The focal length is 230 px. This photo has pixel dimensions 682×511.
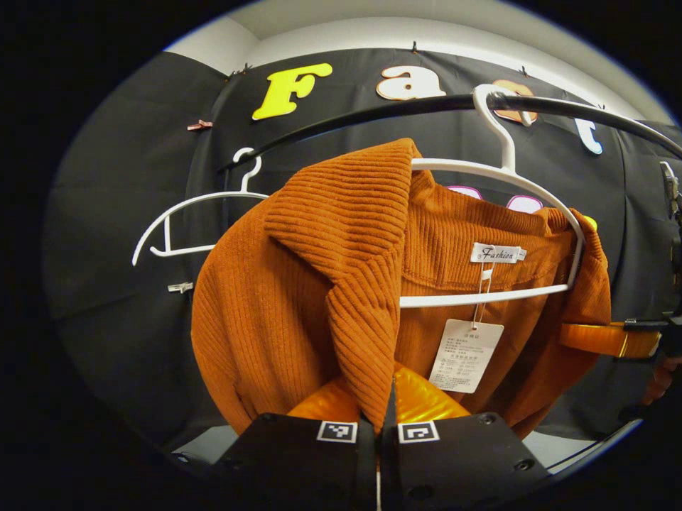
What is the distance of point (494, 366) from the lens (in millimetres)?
171

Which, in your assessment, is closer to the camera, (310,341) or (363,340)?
(363,340)

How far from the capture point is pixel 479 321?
0.522 feet

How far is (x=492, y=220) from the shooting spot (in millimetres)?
139

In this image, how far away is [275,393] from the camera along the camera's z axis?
4.51 inches

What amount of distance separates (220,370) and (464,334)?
0.194 meters

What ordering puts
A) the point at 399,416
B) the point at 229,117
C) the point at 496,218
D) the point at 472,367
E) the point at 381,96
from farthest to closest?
the point at 229,117, the point at 381,96, the point at 472,367, the point at 496,218, the point at 399,416

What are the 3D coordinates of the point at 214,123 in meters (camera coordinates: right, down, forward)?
(-0.607, -0.660, 0.734)

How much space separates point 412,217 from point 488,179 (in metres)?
0.608

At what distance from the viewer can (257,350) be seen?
4.42 inches

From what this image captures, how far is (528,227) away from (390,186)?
144 mm

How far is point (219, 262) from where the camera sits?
11.4 cm

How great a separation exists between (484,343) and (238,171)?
91.5cm

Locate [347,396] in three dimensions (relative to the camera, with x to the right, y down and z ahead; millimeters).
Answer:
(0, 75, 88)

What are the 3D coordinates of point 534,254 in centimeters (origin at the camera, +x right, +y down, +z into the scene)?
(16.9, -0.2, 14.7)

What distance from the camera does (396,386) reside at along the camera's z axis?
9.2 cm

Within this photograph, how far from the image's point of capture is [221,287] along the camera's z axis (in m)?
0.113

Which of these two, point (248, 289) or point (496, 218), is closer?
point (248, 289)

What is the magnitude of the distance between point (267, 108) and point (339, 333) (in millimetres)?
978

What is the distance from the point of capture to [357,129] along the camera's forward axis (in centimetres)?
64.1

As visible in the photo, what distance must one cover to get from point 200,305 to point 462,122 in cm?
82.6

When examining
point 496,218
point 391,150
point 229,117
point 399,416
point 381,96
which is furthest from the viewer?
point 229,117

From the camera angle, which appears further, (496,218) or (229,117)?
(229,117)
